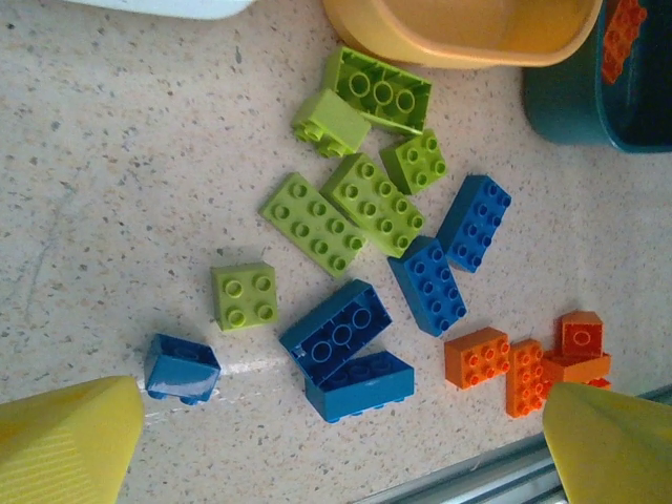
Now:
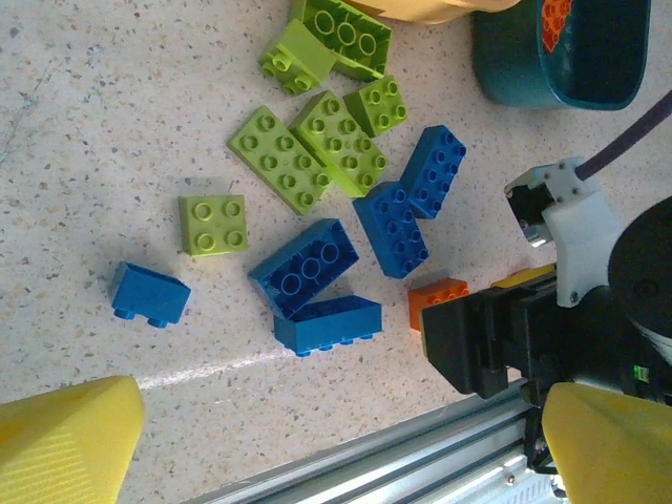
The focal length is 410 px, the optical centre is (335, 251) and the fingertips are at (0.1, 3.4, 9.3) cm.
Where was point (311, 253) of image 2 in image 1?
[342, 319]
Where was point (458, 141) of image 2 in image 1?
[502, 190]
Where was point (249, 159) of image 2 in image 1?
[280, 227]
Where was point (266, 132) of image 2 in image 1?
[298, 200]
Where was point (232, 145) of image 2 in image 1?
[264, 214]
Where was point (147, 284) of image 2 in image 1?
[180, 368]
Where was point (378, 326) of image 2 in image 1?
[410, 389]
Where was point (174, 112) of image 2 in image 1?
[207, 186]
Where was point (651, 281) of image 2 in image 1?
out of view
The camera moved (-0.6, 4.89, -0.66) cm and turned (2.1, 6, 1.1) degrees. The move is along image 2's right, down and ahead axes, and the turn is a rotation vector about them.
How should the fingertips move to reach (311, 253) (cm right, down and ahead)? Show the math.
In image 1: (342, 319)
Lens distortion: small
Without the rotation = (342, 319) rotated by (-2.1, -6, -1.1) degrees = (300, 335)
Shift in y = 335 - 253 = 82 px
Pixels from centre = 335 - 251 = 84 px
Depth = (focal length * move down - pixels from centre * move ahead) / shift = (410 * 4.89 - 84 * (-0.66)) / 82 = (2004.9 - (-55.44)) / 82 = 2060.34 / 82 = 25.1 cm
Right of the camera = (x - centre x) * depth / focal length = (311 - 335) * 25.1 / 410 = -1.5 cm
Down from the camera = (y - centre y) * depth / focal length = (253 - 251) * 25.1 / 410 = 0.1 cm
Offset = (right, down, depth) - fingertips = (-1.5, 0.1, 25.1) - (0.1, 3.4, 9.3) = (-1.6, -3.3, 15.8) cm
Between the fingers? no
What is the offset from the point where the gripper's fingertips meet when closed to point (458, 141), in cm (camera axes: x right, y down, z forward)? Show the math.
In image 1: (502, 190)
Lens distortion: small
Without the rotation = (502, 190) rotated by (-2.1, -6, -1.1) degrees = (452, 205)
Shift in y = 205 - 141 = 64 px
Pixels from centre = 205 - 251 = -46 px
Depth = (focal length * move down - pixels from centre * move ahead) / shift = (410 * 4.89 - (-46) * (-0.66)) / 64 = (2004.9 - 30.36) / 64 = 1974.54 / 64 = 30.9 cm
Right of the camera = (x - centre x) * depth / focal length = (458 - 335) * 30.9 / 410 = 9.3 cm
Down from the camera = (y - centre y) * depth / focal length = (141 - 251) * 30.9 / 410 = -8.3 cm
Offset = (right, down, depth) - fingertips = (9.3, -8.3, 30.9) - (0.1, 3.4, 9.3) = (9.2, -11.7, 21.6) cm
Between the fingers? no
